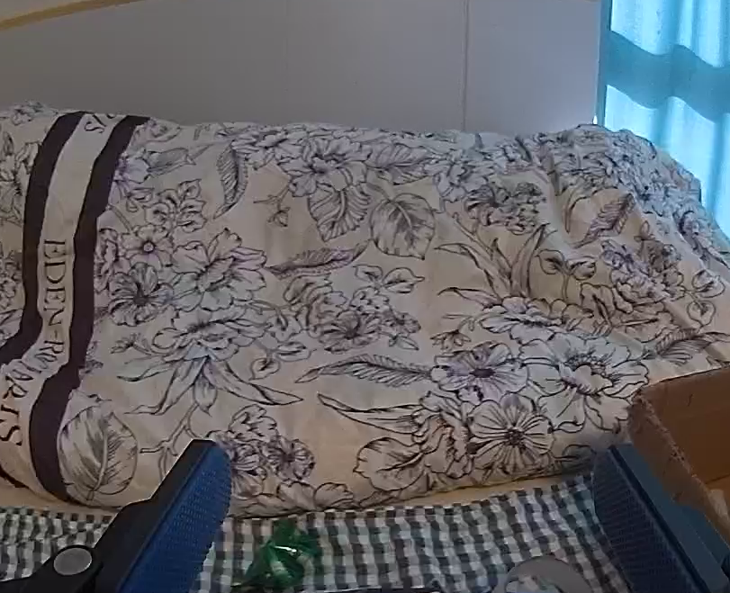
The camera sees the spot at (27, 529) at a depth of four hundred sixty-one millimetres.
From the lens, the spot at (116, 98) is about one thousand one hundred twenty millimetres away.
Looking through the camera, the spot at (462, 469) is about five hundred six millimetres away.
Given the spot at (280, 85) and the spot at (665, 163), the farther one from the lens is the spot at (280, 85).
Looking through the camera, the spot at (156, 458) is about four hundred eighty-seven millimetres away.
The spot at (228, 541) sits four hundred seventy-six millimetres from the camera.
